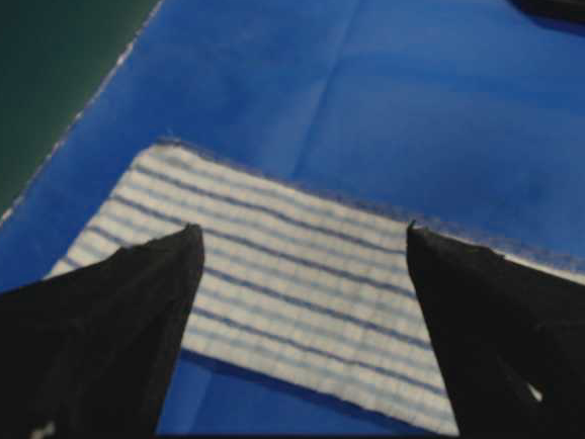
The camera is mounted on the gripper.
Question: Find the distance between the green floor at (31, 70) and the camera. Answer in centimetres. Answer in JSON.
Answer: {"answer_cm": 43.1}

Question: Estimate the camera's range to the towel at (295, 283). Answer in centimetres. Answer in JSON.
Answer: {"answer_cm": 39.2}

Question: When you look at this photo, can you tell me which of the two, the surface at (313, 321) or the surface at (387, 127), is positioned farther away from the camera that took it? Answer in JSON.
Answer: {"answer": "surface at (387, 127)"}

